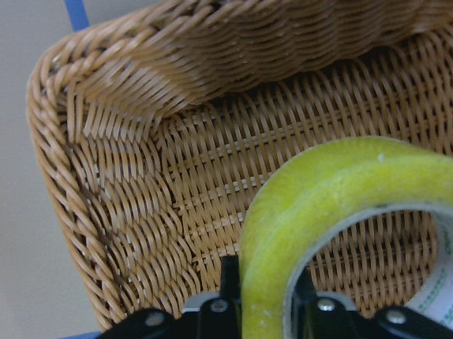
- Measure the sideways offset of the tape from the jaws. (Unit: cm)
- 2.2 centimetres to the right
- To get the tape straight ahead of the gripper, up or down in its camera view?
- up
